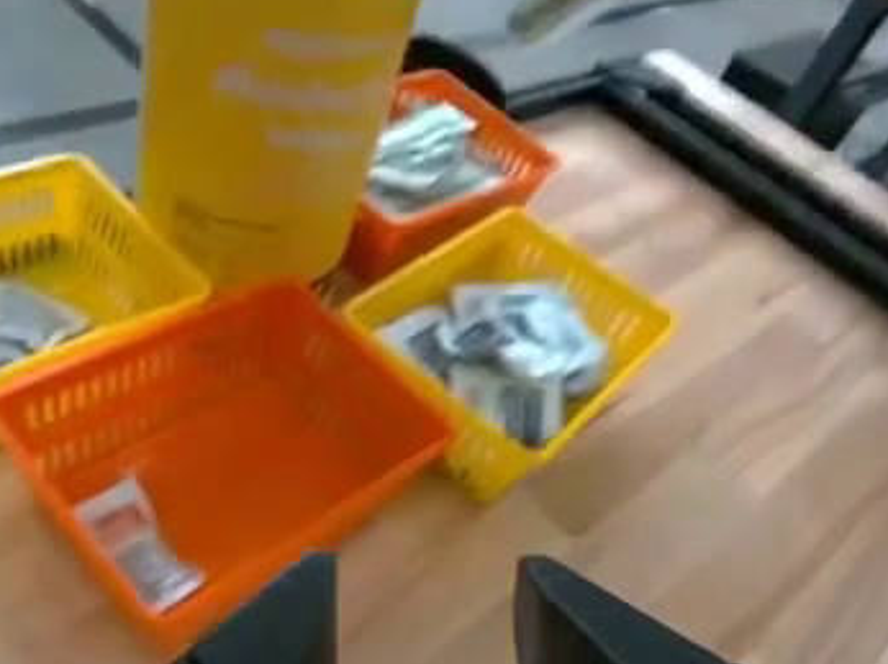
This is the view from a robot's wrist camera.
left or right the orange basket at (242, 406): Left
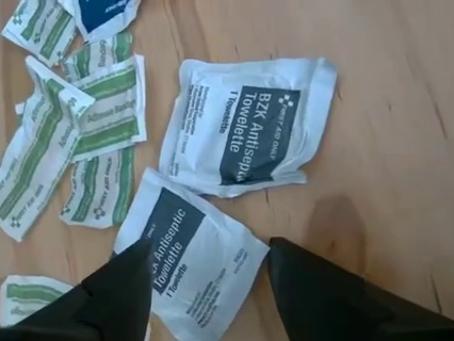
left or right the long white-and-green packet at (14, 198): Left
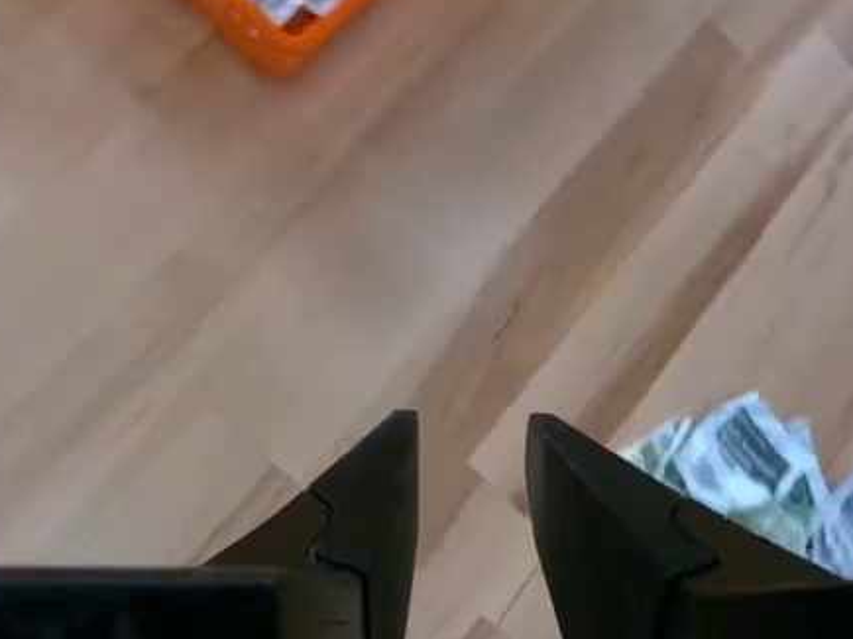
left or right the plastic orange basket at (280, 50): Left
